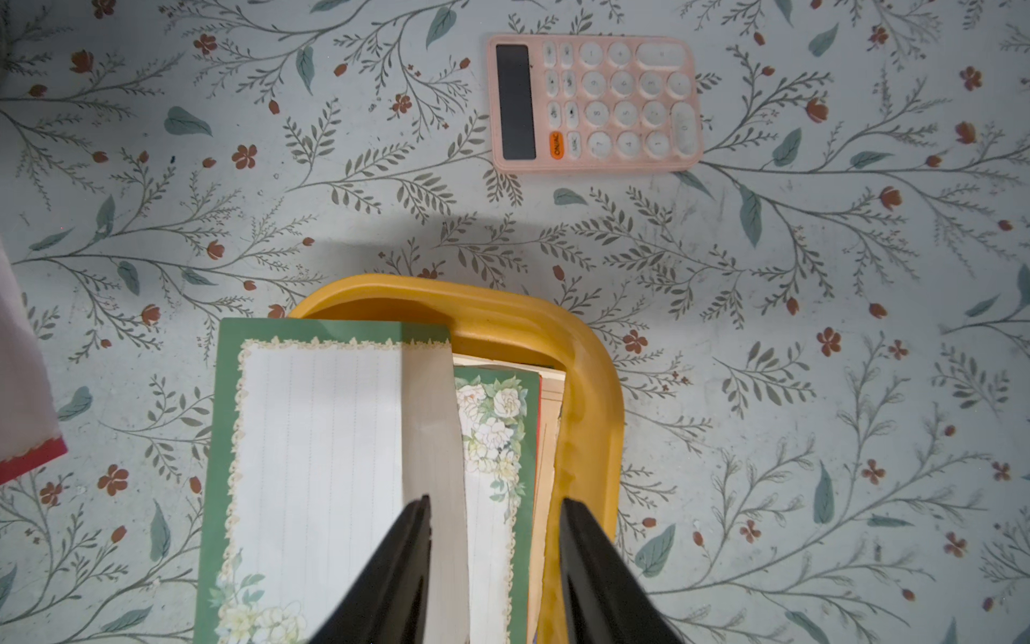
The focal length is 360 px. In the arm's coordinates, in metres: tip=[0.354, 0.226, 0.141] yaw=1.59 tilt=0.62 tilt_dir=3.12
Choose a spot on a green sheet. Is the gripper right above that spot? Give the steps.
Green sheet: pixel (317, 446)
Spot straight below the gripper: (496, 444)
Error right in the picture ≈ -0.079 m
Error up in the picture ≈ 0.007 m
Picture right, in the arm's axes = (cos(yaw), sin(yaw)) = (cos(1.59), sin(1.59)) = (-0.019, 1.000)
Picture up, in the arm's axes = (-sin(yaw), cos(yaw)) = (-1.000, -0.019)
Move = error right · picture right + error up · picture up = -0.079 · (-0.019, 1.000) + 0.007 · (-1.000, -0.019) = (-0.005, -0.079) m
New position = tip + move = (0.354, 0.226) + (-0.005, -0.079) = (0.349, 0.147) m
Length of the move = √((-0.005)² + (-0.079)²) = 0.079 m
Lined up (within 0.02 m)? 0.079 ≥ 0.02, so no
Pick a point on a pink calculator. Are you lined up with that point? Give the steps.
Pink calculator: pixel (593, 103)
Spot straight below the gripper: (496, 444)
Error right in the picture ≈ 0.061 m
Error up in the picture ≈ 0.201 m
Picture right, in the arm's axes = (cos(yaw), sin(yaw)) = (cos(1.59), sin(1.59)) = (-0.019, 1.000)
Picture up, in the arm's axes = (-sin(yaw), cos(yaw)) = (-1.000, -0.019)
Move = error right · picture right + error up · picture up = 0.061 · (-0.019, 1.000) + 0.201 · (-1.000, -0.019) = (-0.202, 0.057) m
New position = tip + move = (0.354, 0.226) + (-0.202, 0.057) = (0.152, 0.283) m
Length of the move = √((-0.202)² + 0.057²) = 0.210 m
Lined up (within 0.02 m)? 0.210 ≥ 0.02, so no
